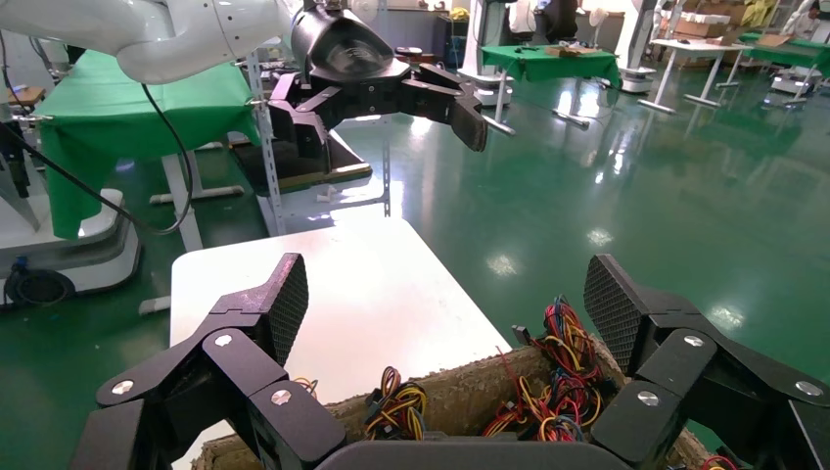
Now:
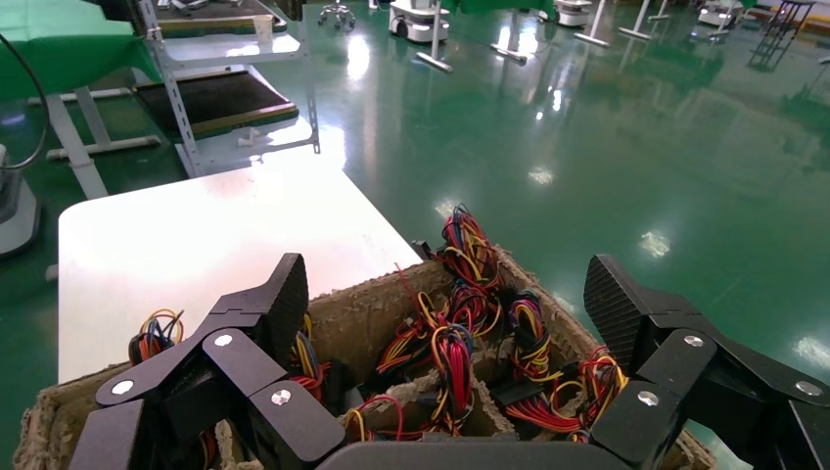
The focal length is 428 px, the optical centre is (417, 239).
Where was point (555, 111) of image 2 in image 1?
[616, 174]
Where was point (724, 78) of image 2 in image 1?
[803, 147]
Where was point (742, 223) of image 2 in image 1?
out of view
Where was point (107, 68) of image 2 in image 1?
[218, 133]
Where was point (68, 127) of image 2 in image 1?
[178, 179]
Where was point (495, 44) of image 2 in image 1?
[556, 108]
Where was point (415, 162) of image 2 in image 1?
[476, 221]
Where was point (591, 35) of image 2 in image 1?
[656, 102]
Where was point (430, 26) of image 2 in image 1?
[494, 92]
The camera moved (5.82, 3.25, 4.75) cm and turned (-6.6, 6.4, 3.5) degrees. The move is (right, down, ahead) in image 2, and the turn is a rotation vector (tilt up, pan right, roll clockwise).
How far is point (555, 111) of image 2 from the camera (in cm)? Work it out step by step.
Same point in image 1: (616, 174)
Lens distortion: small
Without the rotation = (616, 174) rotated by (6.6, -6.4, -3.5) degrees = (559, 116)
Parallax in y = 116 - 111 = 5 px, too small to triangulate
Estimated depth ~ 293.2 cm
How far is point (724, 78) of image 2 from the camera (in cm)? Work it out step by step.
Same point in image 1: (803, 147)
Lens distortion: small
Without the rotation = (803, 147) rotated by (6.6, -6.4, -3.5) degrees = (728, 83)
Parallax in y = 83 - 78 = 5 px, too small to triangulate
Estimated depth ~ 376.9 cm
